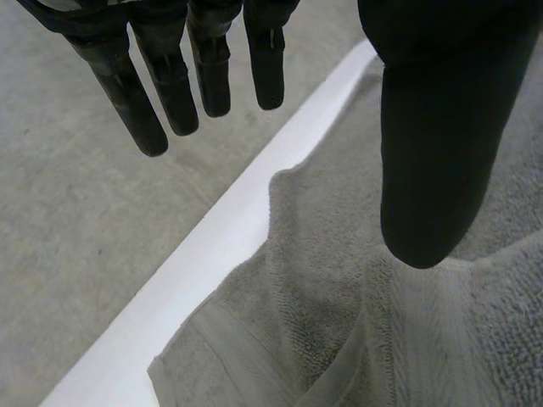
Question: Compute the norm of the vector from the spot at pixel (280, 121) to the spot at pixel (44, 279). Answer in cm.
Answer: 57.6

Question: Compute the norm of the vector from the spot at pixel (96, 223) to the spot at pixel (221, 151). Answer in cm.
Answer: 28.6

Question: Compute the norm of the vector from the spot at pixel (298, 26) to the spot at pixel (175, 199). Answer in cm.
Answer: 55.2

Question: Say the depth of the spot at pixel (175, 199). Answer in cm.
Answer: 66.2

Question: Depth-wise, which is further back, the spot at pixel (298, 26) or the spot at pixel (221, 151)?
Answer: spot at pixel (298, 26)

